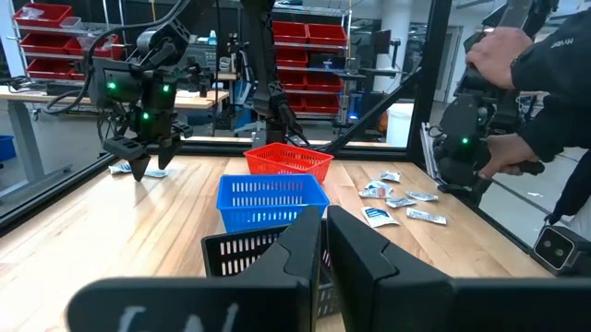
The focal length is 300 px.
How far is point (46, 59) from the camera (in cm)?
233.5
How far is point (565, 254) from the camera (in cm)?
36.5
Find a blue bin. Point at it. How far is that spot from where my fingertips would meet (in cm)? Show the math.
Where the fingertips would meet: pixel (325, 221), depth ~ 11.0 cm
Blue bin: pixel (5, 153), depth ~ 216.4 cm
Ahead = object depth - fingertip depth = 216.4 - 11.0 = 205.4 cm
Right of the fingertips ~ -215.2 cm
Down from the fingertips ~ -13.1 cm
Distance = sqrt(ahead**2 + right**2 + down**2) = sqrt(205.4**2 + (-215.2)**2 + (-13.1)**2) = 297.8 cm
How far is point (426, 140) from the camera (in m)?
0.72
